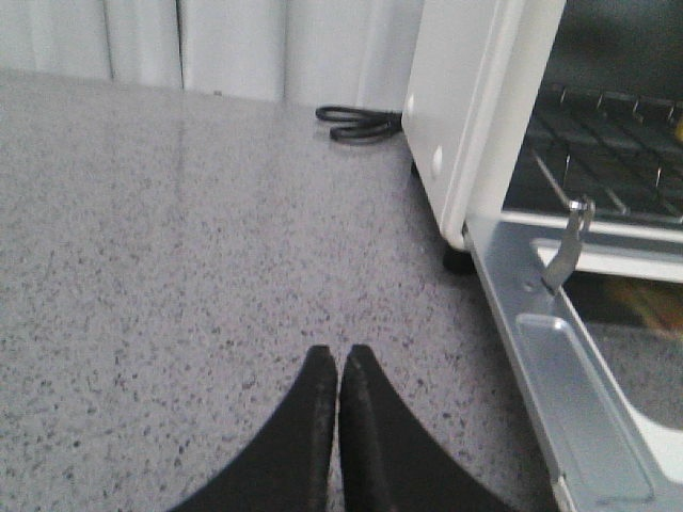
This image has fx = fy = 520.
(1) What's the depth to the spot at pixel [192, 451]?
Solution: 17.8 centimetres.
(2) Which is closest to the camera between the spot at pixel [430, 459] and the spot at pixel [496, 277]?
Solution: The spot at pixel [430, 459].
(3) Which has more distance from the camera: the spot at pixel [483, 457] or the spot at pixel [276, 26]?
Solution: The spot at pixel [276, 26].
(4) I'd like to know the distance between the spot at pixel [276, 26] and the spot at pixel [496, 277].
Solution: 42.6 centimetres.
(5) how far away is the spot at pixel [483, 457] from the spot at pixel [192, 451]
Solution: 10.1 centimetres.
